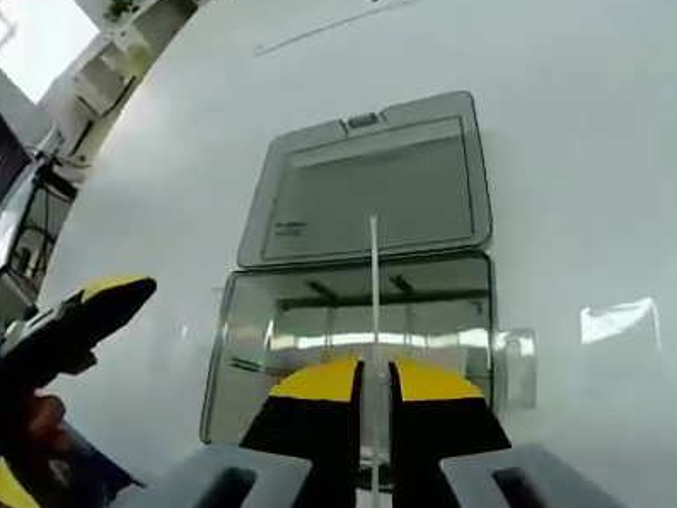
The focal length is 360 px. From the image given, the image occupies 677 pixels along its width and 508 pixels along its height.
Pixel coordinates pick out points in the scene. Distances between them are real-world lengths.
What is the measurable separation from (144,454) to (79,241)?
1.403ft

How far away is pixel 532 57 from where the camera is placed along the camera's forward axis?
249 mm

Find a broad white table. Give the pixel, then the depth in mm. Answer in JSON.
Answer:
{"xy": [609, 91], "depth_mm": 200}

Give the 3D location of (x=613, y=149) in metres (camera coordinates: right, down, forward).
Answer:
(0.187, -0.065, 0.186)

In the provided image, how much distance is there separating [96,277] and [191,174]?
215 mm

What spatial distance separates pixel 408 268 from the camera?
0.633 feet

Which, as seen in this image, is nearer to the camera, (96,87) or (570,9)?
(570,9)

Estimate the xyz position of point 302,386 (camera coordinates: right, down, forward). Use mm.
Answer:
(-10, 35, 89)

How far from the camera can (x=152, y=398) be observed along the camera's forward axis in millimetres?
286

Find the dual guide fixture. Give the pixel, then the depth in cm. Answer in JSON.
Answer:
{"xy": [353, 317], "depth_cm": 23.1}

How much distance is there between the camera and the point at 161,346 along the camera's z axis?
12.12 inches

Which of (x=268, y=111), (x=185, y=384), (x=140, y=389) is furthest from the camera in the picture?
(x=268, y=111)

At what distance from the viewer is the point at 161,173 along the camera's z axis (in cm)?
45.5

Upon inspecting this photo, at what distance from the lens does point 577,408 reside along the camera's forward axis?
146 mm

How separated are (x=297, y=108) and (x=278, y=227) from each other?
17.8 centimetres

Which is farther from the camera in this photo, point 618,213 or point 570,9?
point 570,9

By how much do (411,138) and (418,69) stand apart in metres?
0.116

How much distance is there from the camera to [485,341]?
0.610 ft

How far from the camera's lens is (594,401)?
0.467 feet
